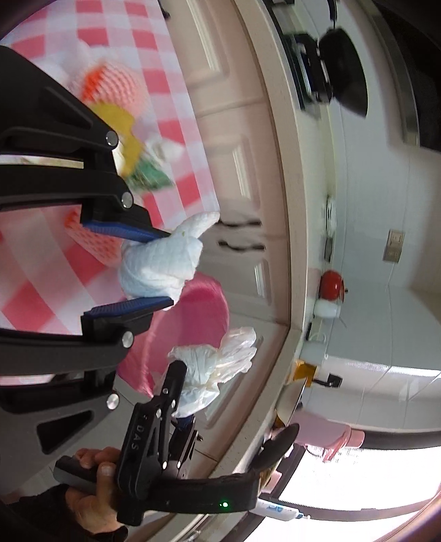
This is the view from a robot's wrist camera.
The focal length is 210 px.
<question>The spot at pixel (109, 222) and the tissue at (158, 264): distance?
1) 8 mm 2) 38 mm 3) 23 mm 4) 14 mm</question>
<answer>2) 38 mm</answer>
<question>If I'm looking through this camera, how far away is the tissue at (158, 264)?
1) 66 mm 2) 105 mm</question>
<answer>2) 105 mm</answer>
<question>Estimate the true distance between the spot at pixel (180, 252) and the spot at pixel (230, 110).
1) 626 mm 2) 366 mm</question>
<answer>2) 366 mm</answer>
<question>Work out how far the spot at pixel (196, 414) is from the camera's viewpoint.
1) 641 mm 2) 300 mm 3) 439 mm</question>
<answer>3) 439 mm</answer>
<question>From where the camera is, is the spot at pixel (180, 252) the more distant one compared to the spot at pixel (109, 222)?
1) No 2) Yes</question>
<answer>2) Yes</answer>
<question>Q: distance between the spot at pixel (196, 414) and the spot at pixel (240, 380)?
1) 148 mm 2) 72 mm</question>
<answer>1) 148 mm</answer>
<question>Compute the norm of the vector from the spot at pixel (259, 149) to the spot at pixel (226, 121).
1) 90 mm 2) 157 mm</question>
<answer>1) 90 mm</answer>
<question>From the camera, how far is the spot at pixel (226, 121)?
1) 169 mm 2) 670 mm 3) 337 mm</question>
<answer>3) 337 mm</answer>
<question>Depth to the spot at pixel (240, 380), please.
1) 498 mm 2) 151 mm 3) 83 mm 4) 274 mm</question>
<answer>1) 498 mm</answer>
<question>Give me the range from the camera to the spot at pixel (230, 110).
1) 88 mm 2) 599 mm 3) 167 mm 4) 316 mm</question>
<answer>4) 316 mm</answer>
